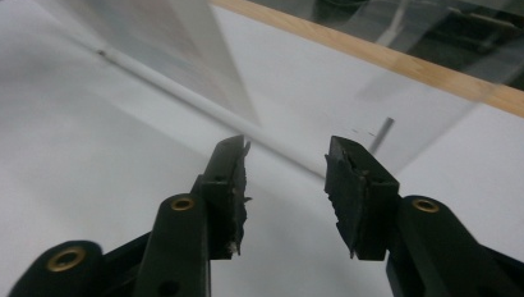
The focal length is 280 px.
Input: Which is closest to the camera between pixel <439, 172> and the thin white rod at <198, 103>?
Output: That would be pixel <439, 172>.
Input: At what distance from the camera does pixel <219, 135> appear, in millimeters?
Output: Roughly 263 mm.
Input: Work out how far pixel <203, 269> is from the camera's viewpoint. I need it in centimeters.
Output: Depth: 5.2 cm.
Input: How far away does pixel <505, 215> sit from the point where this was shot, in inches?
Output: Looks like 8.7 in.
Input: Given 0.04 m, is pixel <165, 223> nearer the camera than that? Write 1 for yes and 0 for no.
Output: 0
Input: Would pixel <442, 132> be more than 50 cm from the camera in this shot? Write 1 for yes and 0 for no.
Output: 0
